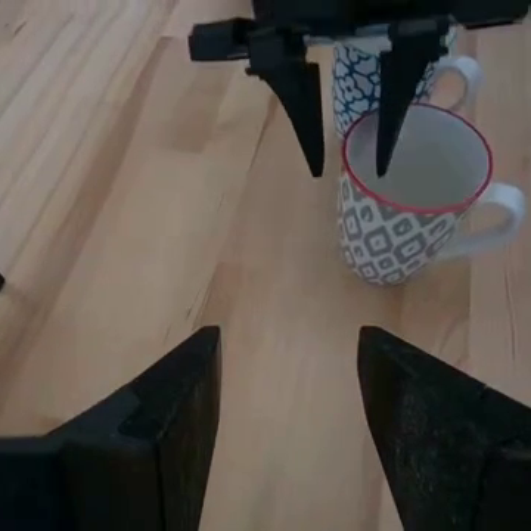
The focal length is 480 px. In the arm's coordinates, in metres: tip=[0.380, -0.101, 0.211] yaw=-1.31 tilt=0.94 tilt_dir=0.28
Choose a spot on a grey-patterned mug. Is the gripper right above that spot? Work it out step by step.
Grey-patterned mug: at (443, 139)
Going straight down, the gripper lands at: (279, 500)
Offset right in the picture ≈ 0.105 m
Offset up in the picture ≈ 0.187 m
Picture right, in the arm's axes = (cos(yaw), sin(yaw)) = (cos(-1.31), sin(-1.31)) = (0.258, -0.966)
Picture up, in the arm's axes = (-sin(yaw), cos(yaw)) = (0.966, 0.258)
Move = offset right × picture right + offset up × picture up = 0.105 × (0.258, -0.966) + 0.187 × (0.966, 0.258) = (0.208, -0.053) m
Goal = tip + move = (0.380, -0.101) + (0.208, -0.053) = (0.588, -0.154) m
Distance to move = √(0.208² + (-0.053)²) = 0.215 m
Lined up (within 0.02 m)? 0.215 ≥ 0.02, so no
